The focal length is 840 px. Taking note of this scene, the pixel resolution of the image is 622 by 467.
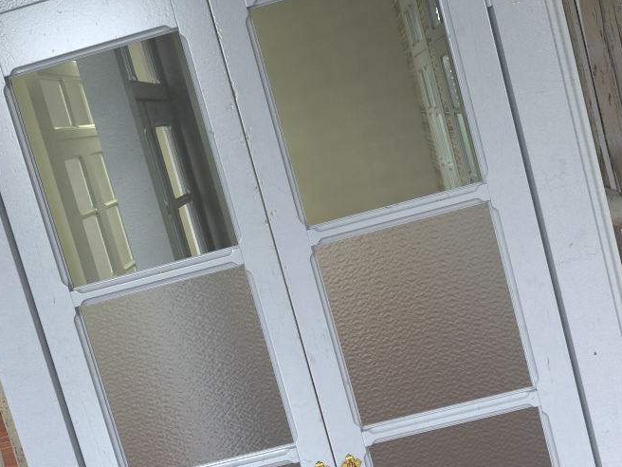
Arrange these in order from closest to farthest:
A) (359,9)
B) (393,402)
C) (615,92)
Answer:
1. (359,9)
2. (393,402)
3. (615,92)

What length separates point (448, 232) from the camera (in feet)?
5.50

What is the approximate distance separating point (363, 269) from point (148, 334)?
46 cm

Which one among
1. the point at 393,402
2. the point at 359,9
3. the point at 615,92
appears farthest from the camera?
the point at 615,92

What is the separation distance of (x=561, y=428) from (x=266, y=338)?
62 cm

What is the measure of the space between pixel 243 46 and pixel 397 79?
0.31 m

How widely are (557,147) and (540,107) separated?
83 mm

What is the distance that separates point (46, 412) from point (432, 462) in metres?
0.81

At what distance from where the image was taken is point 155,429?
69.4 inches

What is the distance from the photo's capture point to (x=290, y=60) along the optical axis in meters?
1.64

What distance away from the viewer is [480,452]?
174 cm

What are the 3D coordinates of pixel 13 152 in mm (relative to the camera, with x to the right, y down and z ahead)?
(-597, -163, 1670)

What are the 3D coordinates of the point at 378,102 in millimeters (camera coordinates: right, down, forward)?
(133, -257, 1645)

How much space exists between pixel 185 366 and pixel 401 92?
2.33 feet

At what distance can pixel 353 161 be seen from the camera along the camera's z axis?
1664 mm

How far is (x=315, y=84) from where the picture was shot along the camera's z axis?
1.64 meters

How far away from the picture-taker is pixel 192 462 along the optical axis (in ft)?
5.81

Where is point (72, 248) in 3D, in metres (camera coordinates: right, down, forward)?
(-0.49, 0.03, 1.71)

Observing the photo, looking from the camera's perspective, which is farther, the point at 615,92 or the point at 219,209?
the point at 615,92

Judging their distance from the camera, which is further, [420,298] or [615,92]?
[615,92]

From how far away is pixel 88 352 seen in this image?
1.74 meters

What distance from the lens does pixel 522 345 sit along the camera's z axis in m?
1.71

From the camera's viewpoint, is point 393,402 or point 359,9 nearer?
point 359,9
